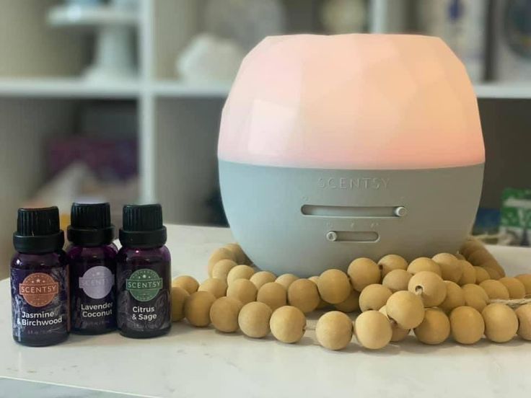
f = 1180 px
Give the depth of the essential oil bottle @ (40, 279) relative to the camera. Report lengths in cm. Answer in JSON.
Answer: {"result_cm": 59.0}
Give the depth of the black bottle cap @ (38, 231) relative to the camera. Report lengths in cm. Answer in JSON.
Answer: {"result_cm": 59.0}
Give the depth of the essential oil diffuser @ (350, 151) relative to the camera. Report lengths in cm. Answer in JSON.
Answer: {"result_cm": 64.4}
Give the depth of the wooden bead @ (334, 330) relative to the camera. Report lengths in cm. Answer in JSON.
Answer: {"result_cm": 59.6}
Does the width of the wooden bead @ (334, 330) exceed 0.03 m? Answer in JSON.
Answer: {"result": false}
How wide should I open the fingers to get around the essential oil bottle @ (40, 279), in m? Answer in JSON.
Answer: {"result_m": 0.028}
